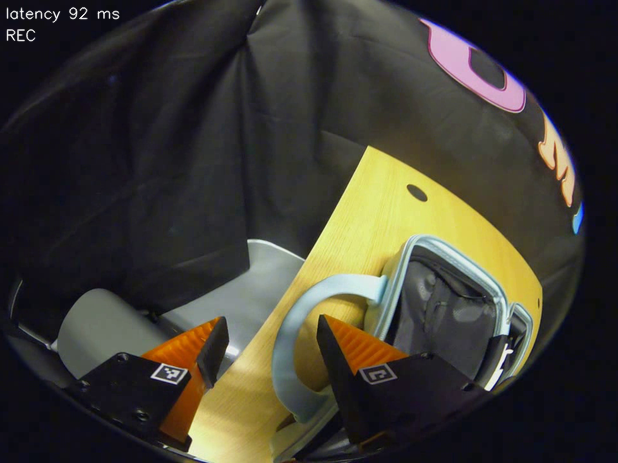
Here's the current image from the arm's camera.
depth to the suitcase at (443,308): 7 in
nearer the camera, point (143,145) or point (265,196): point (143,145)
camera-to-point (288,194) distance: 29 in
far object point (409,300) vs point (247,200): point (247,200)
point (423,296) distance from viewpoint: 8 in
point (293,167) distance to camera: 25 in
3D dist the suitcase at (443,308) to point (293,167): 23 in
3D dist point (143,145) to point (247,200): 19 in
